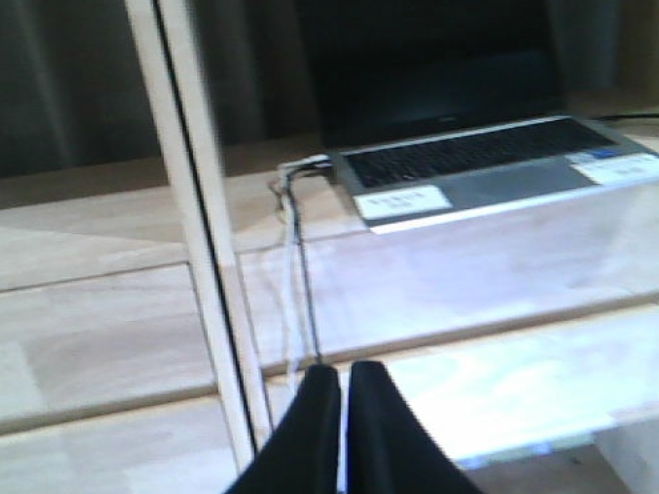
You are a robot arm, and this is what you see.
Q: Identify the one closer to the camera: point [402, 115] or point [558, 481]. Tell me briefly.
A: Weighing point [402, 115] against point [558, 481] for camera distance, the nearer is point [402, 115].
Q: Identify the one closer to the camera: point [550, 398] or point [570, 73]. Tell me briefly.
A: Weighing point [550, 398] against point [570, 73] for camera distance, the nearer is point [550, 398].
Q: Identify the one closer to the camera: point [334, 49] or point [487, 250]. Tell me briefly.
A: Weighing point [334, 49] against point [487, 250] for camera distance, the nearer is point [487, 250].
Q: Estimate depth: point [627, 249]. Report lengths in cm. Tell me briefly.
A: The camera sees point [627, 249] at a depth of 69.2cm.
